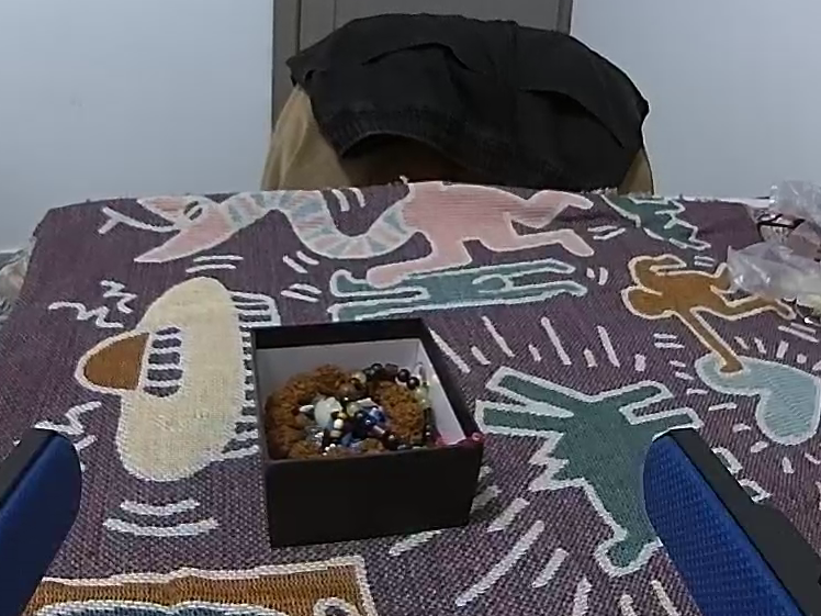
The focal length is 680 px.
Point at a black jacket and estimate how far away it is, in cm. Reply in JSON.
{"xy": [519, 103], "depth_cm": 85.4}
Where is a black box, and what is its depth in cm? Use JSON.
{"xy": [416, 490], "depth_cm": 30.3}
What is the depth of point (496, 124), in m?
0.856
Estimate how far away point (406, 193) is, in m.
0.672
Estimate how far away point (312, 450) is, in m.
0.328
